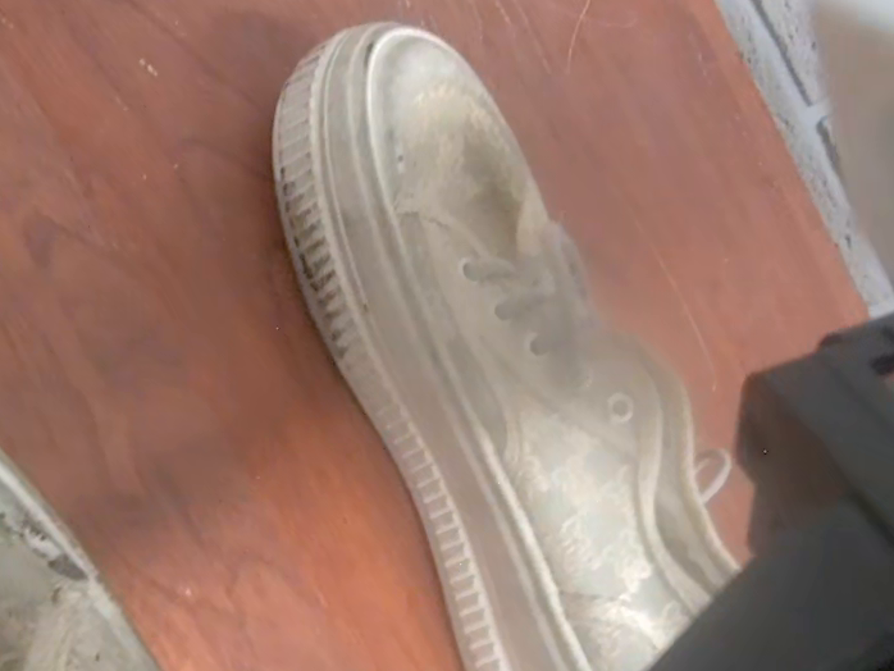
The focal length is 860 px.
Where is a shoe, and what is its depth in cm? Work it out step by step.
Position in the image: (529, 414)
Edges: (378, 429), (611, 329)
Span in pixels = sqrt((611 - 378)^2 + (429 - 329)^2) = 254 px
Actual span ≈ 7.8 cm
Depth = focal length * actual span / span in pixels = 860 * 7.8 / 254 = 26.4 cm
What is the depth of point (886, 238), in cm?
6.6
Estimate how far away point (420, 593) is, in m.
0.28
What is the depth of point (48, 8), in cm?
25.3
